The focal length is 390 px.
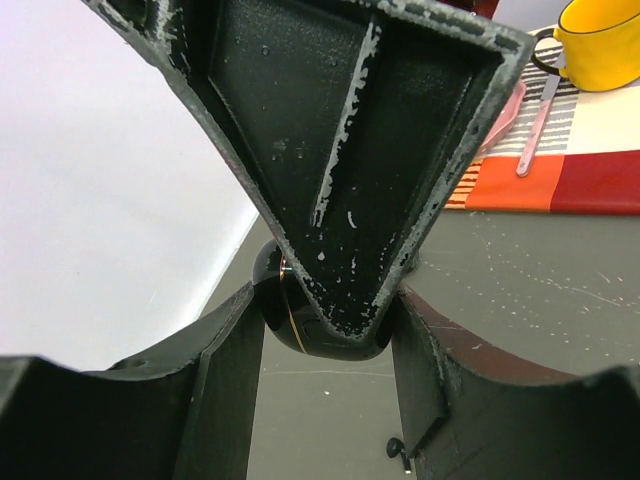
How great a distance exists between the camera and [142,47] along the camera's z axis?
7.1 centimetres

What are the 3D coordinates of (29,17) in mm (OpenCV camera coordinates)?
(-369, -279, 484)

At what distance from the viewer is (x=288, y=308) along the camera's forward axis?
0.116 m

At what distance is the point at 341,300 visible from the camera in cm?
10.2

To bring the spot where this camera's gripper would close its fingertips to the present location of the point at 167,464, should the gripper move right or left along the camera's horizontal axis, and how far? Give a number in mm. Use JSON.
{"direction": "left", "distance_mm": 26}

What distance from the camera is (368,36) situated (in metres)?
0.070

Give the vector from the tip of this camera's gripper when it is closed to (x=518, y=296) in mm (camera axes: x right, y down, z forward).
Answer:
(193, 37, 240)

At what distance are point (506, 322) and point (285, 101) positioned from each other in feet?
1.221

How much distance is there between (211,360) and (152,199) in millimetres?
604

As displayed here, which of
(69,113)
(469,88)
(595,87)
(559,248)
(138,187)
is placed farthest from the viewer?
(138,187)

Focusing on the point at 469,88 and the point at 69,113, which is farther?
the point at 69,113

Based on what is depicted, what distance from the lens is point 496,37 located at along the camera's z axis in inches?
2.45

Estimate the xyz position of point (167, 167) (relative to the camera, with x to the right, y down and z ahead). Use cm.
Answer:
(-25.6, -11.9, 63.1)

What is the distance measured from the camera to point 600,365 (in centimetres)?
32.2

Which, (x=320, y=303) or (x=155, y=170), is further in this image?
(x=155, y=170)

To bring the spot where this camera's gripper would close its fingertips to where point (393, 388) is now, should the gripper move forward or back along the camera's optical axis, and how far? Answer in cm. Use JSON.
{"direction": "forward", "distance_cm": 25.8}

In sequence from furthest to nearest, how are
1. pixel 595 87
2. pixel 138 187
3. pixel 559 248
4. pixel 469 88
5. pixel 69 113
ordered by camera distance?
pixel 138 187
pixel 69 113
pixel 595 87
pixel 559 248
pixel 469 88

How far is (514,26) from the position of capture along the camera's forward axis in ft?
2.098

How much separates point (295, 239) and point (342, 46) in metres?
0.044

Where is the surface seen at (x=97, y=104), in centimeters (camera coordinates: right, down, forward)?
(-32.3, -19.3, 54.8)

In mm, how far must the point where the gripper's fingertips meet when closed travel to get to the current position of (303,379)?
359

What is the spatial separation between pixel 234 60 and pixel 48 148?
565mm

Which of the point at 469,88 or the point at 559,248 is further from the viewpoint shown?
the point at 559,248

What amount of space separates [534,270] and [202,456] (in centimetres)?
39.9

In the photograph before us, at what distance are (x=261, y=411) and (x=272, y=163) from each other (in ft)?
1.515

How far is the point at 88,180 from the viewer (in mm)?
550

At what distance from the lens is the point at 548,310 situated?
0.366 m
